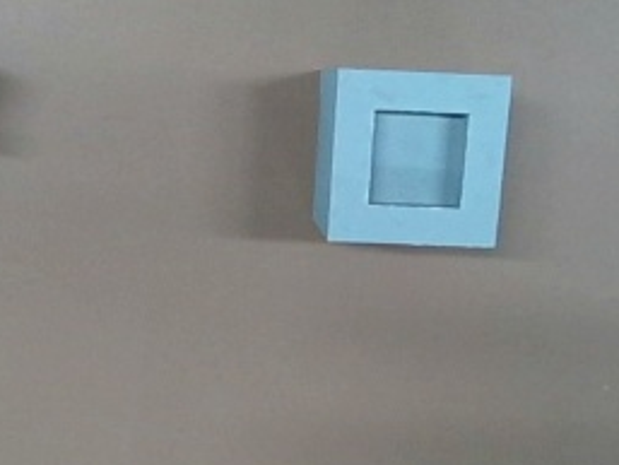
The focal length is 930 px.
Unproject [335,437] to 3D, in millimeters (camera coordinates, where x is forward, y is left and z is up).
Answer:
(598, -16, -132)

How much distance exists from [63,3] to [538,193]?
1.009ft

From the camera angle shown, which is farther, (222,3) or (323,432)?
(323,432)

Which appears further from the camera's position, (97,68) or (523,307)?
(523,307)

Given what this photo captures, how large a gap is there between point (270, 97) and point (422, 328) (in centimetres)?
17.3

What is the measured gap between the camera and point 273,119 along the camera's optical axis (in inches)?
22.03

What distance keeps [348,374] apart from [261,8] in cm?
23.2

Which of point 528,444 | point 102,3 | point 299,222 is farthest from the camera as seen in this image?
point 528,444

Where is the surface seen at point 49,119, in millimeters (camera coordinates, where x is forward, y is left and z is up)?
(544, 155, 67)

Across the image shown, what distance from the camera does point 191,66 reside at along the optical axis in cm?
54.9

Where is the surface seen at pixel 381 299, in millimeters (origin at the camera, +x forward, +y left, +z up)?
(586, -44, -42)

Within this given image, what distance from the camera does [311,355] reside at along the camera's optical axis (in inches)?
23.11

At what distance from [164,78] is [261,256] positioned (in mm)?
122

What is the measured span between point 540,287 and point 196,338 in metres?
0.218

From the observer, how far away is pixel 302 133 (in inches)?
22.17

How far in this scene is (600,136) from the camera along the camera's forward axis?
584 millimetres

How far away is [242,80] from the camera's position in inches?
21.80

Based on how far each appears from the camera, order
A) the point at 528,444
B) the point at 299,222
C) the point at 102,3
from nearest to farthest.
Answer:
the point at 102,3
the point at 299,222
the point at 528,444

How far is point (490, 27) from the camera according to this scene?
0.566 m

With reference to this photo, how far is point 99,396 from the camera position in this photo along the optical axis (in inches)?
22.68

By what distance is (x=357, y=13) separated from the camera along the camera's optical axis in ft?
1.821

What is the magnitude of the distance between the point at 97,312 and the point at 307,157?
0.160m

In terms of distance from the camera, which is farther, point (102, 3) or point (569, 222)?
point (569, 222)
